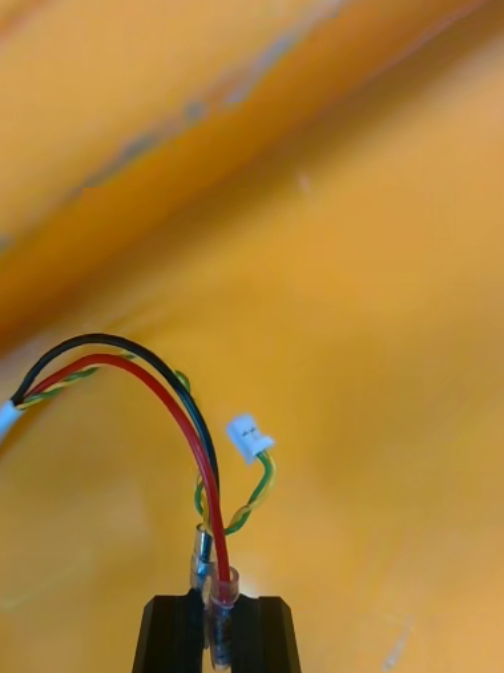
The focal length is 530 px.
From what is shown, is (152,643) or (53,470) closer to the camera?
(152,643)

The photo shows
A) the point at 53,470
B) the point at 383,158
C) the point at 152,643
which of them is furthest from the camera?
the point at 53,470

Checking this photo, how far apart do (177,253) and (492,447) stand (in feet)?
0.294

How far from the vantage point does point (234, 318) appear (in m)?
0.122

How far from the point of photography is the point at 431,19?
0.106m

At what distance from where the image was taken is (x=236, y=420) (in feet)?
0.424

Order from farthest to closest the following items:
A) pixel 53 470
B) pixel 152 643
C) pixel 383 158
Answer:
pixel 53 470 → pixel 383 158 → pixel 152 643

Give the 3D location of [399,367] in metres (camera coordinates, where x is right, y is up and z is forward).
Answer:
(0.035, -0.007, 0.126)

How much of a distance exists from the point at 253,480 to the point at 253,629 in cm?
4.3

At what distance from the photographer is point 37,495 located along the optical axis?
135 mm

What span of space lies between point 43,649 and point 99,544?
0.044 meters

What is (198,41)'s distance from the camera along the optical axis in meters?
0.107

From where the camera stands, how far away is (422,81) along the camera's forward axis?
0.109 metres

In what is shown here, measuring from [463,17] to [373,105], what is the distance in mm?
22

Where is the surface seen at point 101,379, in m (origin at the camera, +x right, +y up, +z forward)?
(-0.037, -0.011, 0.126)

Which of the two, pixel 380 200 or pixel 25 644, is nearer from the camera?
pixel 380 200

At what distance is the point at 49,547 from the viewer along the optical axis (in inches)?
5.50

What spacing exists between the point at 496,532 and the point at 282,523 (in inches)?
2.19

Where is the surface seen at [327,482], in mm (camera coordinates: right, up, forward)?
(19, -37, 134)

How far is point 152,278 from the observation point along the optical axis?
4.72 inches

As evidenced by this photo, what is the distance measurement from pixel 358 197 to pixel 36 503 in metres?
0.112

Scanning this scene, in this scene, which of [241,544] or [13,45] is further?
[241,544]

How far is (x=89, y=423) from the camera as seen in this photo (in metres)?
0.130
